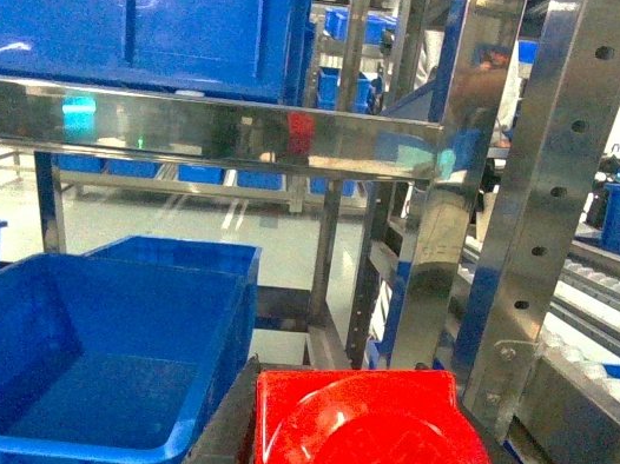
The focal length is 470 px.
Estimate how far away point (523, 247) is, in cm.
39.1
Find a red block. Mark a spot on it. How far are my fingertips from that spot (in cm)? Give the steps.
Where the fingertips would meet: pixel (334, 374), depth ~ 10.1 cm
Red block: pixel (369, 456), depth ~ 6.3 cm
Ahead = object depth - fingertip depth = 6.3 - 10.1 = -3.8 cm
Right of the fingertips ~ 0.1 cm
Down from the fingertips ~ 0.3 cm
Straight-line distance = sqrt(ahead**2 + right**2 + down**2) = sqrt((-3.8)**2 + 0.1**2 + 0.3**2) = 3.8 cm
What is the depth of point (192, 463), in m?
0.066
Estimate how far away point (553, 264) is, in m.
0.396
